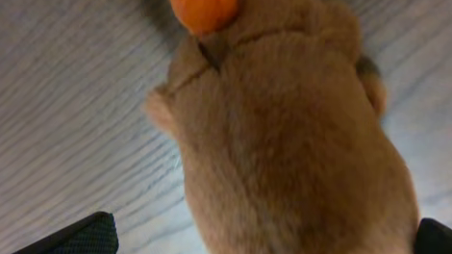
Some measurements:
Right now, the brown plush bear @ 266,104 is 4.2 cm from the gripper tips.
